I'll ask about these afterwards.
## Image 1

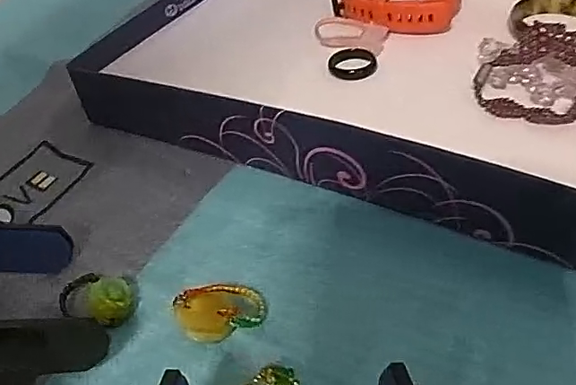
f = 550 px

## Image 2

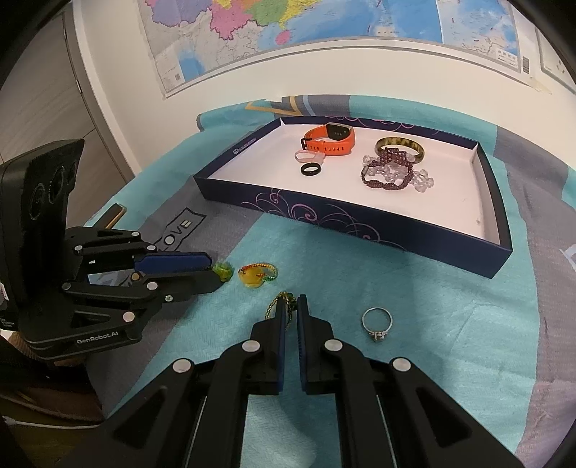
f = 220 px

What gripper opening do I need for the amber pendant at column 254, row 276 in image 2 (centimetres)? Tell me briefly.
Around 1.6cm, I'd say.
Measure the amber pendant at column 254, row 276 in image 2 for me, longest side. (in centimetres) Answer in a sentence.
My estimate is 2.7cm.
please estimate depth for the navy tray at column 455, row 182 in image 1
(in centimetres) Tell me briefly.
15.1cm from the camera.
